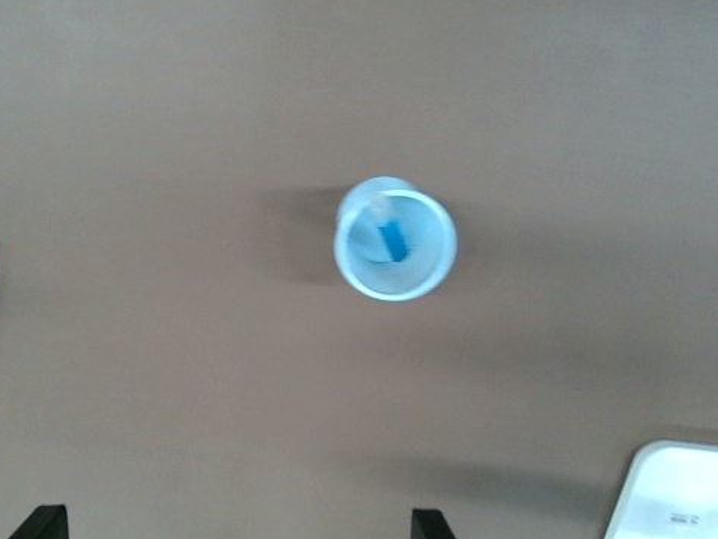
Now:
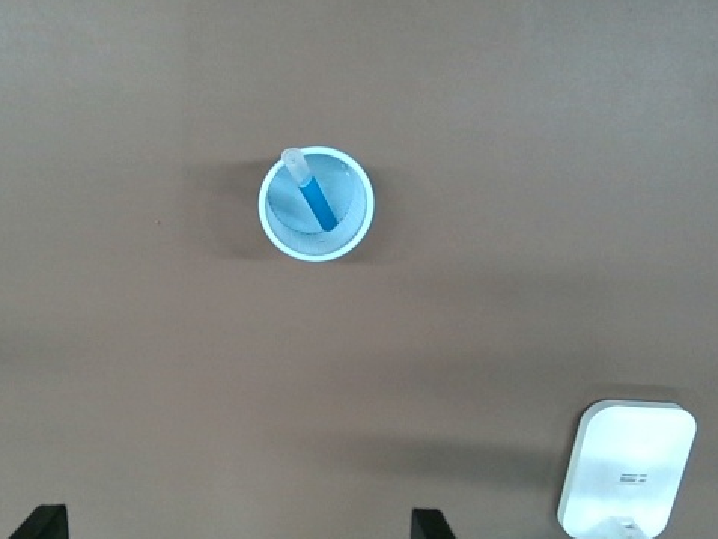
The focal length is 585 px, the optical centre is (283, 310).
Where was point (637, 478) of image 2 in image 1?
[688, 519]
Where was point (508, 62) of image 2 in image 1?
[596, 101]
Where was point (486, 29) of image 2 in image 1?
[577, 67]
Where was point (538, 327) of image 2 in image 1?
[600, 365]
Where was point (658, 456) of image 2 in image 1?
[712, 500]
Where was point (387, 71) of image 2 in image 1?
[471, 105]
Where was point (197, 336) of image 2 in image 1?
[259, 354]
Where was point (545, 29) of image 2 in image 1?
[639, 69]
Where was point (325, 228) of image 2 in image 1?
[395, 258]
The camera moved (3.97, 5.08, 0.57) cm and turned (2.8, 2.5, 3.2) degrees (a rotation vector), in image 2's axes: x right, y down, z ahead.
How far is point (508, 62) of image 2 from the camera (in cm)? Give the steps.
In image 1: (596, 101)
Lens distortion: small
Without the rotation = (596, 101) rotated by (-2.8, -2.5, -3.2) degrees = (548, 121)
Parallax in y = 121 − 62 = 59 px
Pixels from centre = 121 − 310 = -189 px
Depth = (focal length × move down − pixels from centre × move ahead) / parallax = (585 × 5.08 − (-189) × 0.57) / 59 = (2971.8 − (-107.73)) / 59 = 3079.53 / 59 = 52.2 cm
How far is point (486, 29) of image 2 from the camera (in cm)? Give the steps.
In image 1: (577, 67)
Lens distortion: small
Without the rotation = (577, 67) rotated by (-2.8, -2.5, -3.2) degrees = (528, 90)
Parallax in y = 90 − 29 = 61 px
Pixels from centre = 90 − 310 = -220 px
Depth = (focal length × move down − pixels from centre × move ahead) / parallax = (585 × 5.08 − (-220) × 0.57) / 61 = (2971.8 − (-125.4)) / 61 = 3097.2 / 61 = 50.8 cm
